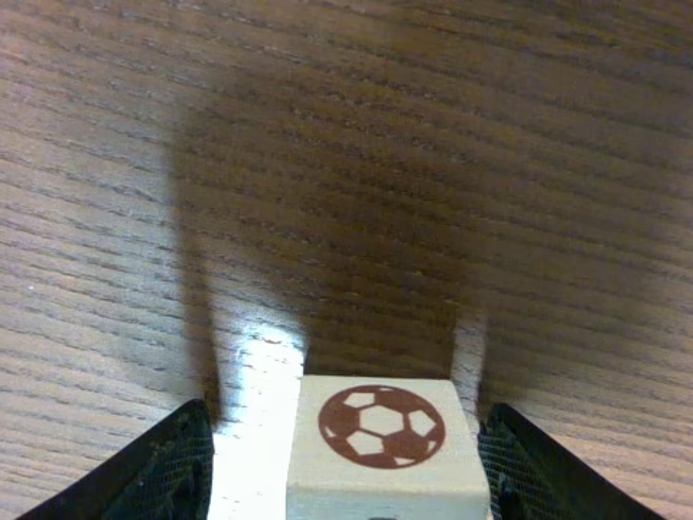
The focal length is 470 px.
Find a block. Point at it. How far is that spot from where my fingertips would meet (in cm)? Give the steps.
Where the fingertips would meet: at (343, 426), depth ≈ 9.5 cm
Block: at (387, 462), depth ≈ 7.0 cm
Forward = object depth − fingertip depth = 7.0 − 9.5 = -2.5 cm
Right of the fingertips ≈ 0.7 cm
Down from the fingertips ≈ -0.3 cm
Straight-line distance = √(forward² + right² + down²) = √((-2.5)² + 0.7² + (-0.3)²) = 2.6 cm
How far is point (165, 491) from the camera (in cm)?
7.4
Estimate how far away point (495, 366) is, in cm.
9.4
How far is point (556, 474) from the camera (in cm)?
6.5
